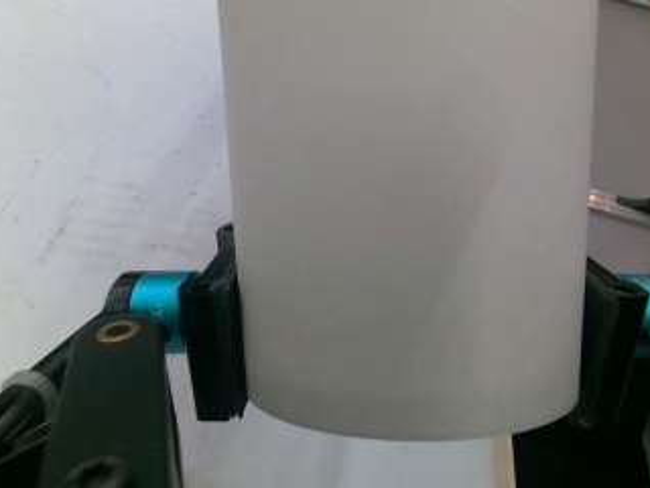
Guess how far the cup at pixel (409, 204) is from the lens. Report lengths in mm. If something is missing from the image, reply 'can't see it'.
Approx. 65 millimetres.
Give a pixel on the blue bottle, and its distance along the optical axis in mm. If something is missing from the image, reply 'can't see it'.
can't see it
